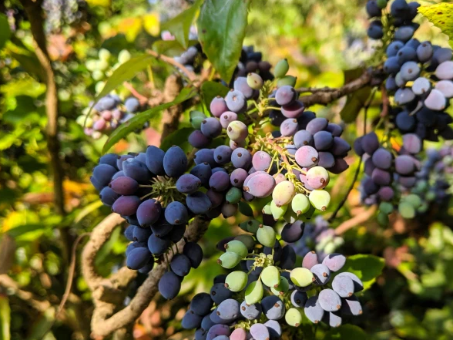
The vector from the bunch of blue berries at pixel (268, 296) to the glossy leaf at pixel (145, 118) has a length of ten centimetres.
